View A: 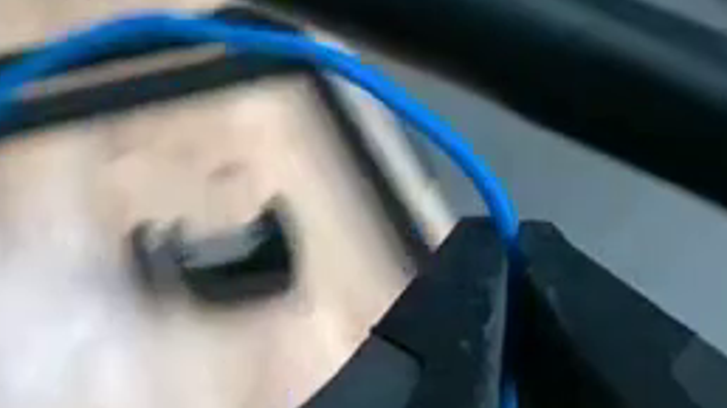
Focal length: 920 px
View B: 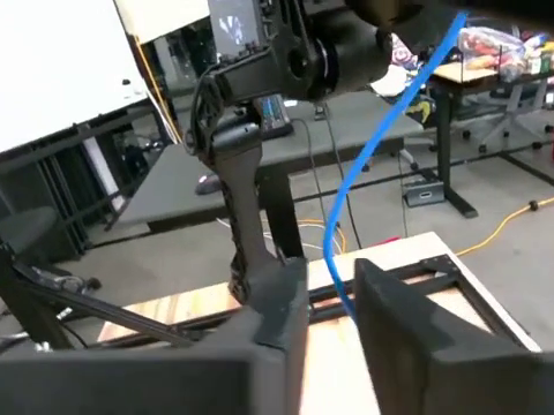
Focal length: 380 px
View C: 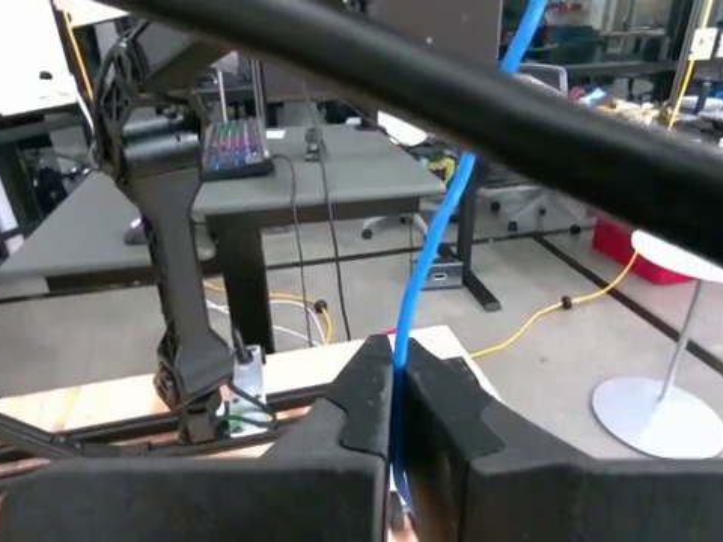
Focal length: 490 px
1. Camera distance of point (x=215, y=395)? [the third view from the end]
Estimated at 0.546 m.
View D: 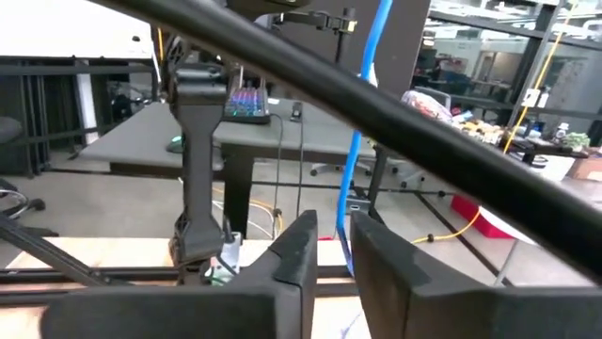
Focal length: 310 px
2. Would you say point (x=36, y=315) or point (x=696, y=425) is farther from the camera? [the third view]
Point (x=36, y=315) is farther.
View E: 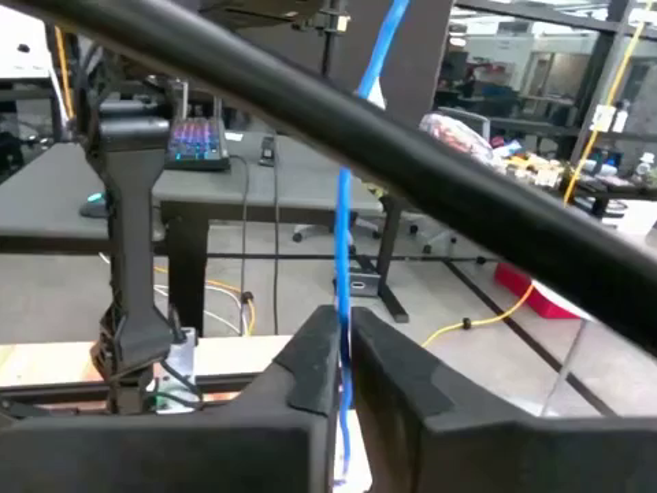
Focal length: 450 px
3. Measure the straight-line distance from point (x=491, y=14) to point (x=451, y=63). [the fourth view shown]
My estimate is 0.615 m.
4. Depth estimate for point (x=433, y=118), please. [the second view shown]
2.908 m or so.
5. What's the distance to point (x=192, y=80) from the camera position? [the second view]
3.289 m or so.
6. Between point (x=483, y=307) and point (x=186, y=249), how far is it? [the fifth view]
About 2.144 m apart.
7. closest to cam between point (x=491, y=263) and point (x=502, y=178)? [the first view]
The closer one is point (x=491, y=263).
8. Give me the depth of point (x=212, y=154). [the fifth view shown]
About 0.927 m.
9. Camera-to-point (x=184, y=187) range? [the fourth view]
Roughly 0.490 m.
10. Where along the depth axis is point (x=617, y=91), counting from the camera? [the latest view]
I'd say 3.897 m.
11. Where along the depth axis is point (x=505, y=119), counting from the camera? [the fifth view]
3.718 m, roughly.
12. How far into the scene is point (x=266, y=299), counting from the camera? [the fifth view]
The camera is 2.340 m from point (x=266, y=299).
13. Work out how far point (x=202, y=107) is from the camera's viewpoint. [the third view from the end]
I'd say 0.438 m.
